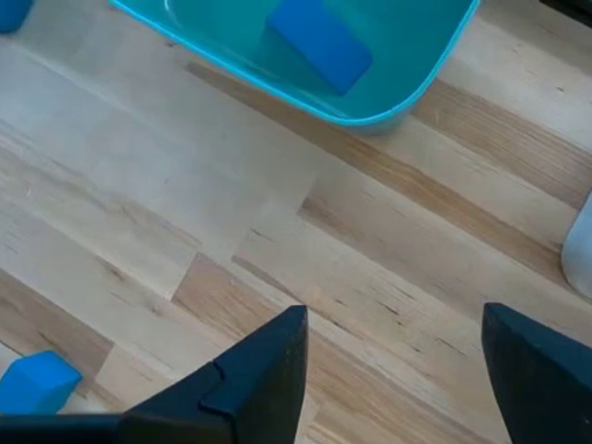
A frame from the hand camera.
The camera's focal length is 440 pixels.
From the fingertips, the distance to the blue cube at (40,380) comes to 26.7 centimetres.
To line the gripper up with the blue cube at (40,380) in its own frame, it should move 20.5 centimetres to the left and 11.5 centimetres down.
